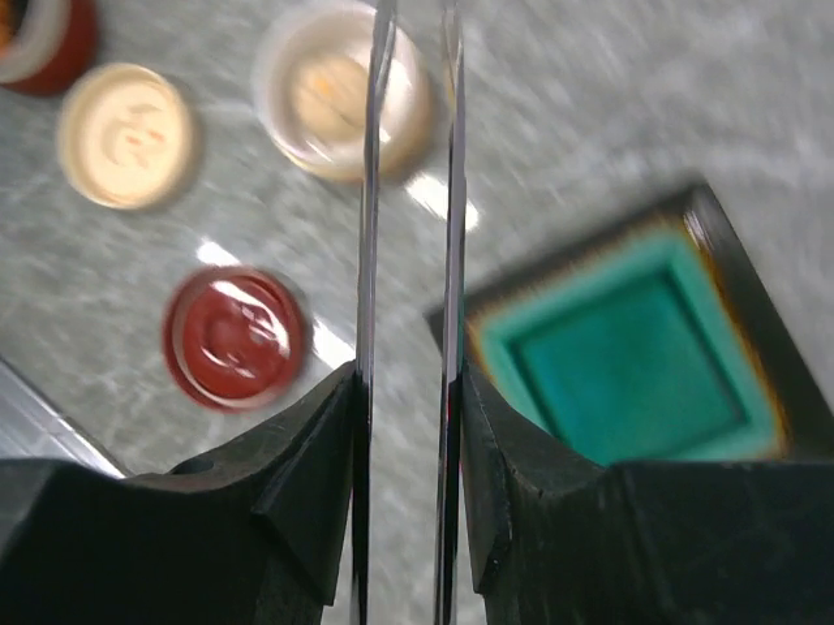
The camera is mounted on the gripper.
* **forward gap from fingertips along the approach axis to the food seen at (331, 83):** 26 centimetres
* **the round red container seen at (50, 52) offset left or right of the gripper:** left 30 centimetres
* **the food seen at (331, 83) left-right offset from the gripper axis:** left 6 centimetres
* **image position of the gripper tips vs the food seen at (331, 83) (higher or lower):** lower
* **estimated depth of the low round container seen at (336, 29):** 36 centimetres
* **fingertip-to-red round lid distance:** 30 centimetres
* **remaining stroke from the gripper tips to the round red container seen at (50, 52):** 33 centimetres
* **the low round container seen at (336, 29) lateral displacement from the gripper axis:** left 6 centimetres
